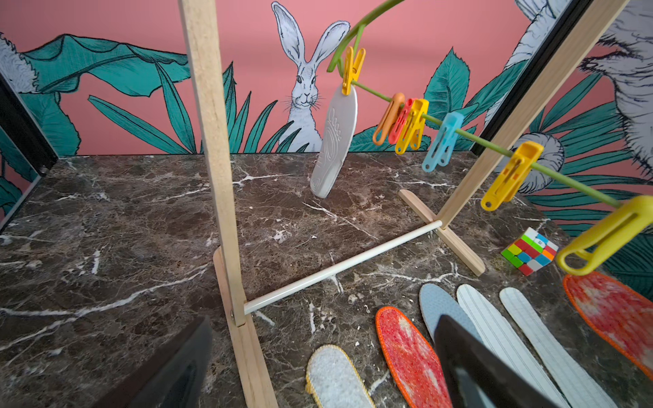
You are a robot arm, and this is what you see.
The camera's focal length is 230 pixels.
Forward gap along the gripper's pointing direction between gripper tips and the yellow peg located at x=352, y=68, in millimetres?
Something like 287 millimetres.
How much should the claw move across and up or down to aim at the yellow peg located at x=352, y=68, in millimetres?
Adjust 43 millimetres to the right and 94 millimetres up.
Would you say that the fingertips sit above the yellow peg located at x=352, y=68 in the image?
No.
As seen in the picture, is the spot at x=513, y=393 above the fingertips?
No.
